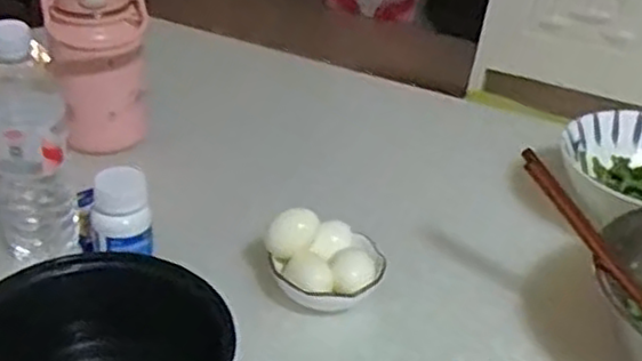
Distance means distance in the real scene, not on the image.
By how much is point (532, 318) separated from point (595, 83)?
1002 mm

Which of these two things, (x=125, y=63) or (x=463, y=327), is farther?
(x=125, y=63)

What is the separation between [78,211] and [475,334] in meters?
0.384

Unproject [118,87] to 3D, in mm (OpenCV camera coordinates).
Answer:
(-225, -102, 884)

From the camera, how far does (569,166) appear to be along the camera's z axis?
865mm

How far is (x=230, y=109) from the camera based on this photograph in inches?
41.94

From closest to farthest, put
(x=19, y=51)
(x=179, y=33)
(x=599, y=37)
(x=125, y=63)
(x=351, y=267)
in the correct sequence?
(x=19, y=51)
(x=351, y=267)
(x=125, y=63)
(x=179, y=33)
(x=599, y=37)

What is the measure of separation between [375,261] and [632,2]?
1074mm

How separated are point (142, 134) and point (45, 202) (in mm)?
255

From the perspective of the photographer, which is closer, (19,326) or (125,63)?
(19,326)

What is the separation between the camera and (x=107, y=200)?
2.269 ft

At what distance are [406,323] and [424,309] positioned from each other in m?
0.027

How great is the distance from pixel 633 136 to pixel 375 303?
14.31 inches

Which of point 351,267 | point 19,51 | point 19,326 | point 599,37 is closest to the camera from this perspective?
point 19,326

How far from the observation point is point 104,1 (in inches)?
32.85

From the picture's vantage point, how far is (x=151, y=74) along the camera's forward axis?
0.939m

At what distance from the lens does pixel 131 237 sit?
0.703 m

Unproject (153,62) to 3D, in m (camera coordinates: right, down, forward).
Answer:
(-0.198, -0.138, 0.942)

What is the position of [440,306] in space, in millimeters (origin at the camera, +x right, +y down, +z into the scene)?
(110, 119, 753)

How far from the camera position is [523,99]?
1.693 meters

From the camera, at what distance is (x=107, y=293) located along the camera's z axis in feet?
1.842

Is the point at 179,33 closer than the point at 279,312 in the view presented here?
No

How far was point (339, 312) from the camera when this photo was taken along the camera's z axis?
0.736 m
